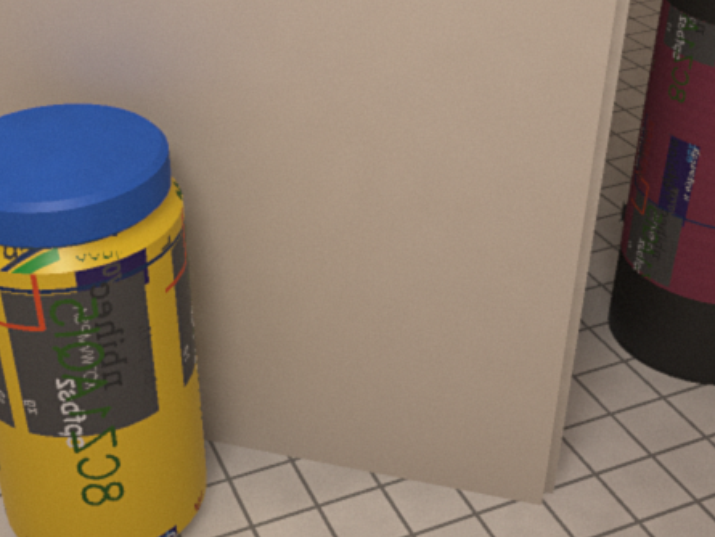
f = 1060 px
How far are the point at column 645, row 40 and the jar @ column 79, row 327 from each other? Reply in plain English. The jar @ column 79, row 327 lies at a distance from the point at column 645, row 40 of about 0.568 m.
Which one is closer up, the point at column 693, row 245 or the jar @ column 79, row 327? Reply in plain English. Depth-wise, of the point at column 693, row 245 and the jar @ column 79, row 327, the nearer is the jar @ column 79, row 327.
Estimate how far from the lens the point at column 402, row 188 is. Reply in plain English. From the lens, the point at column 402, row 188 is about 0.331 m away.
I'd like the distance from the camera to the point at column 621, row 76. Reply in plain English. From the viewpoint of this photo, the point at column 621, row 76 is 0.708 m away.
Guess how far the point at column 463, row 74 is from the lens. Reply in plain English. Along the camera's viewing axis, the point at column 463, row 74 is 0.306 m out.
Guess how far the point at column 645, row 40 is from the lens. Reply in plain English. The range from the camera to the point at column 645, row 40 is 0.759 m.
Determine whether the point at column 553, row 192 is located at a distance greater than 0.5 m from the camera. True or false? false
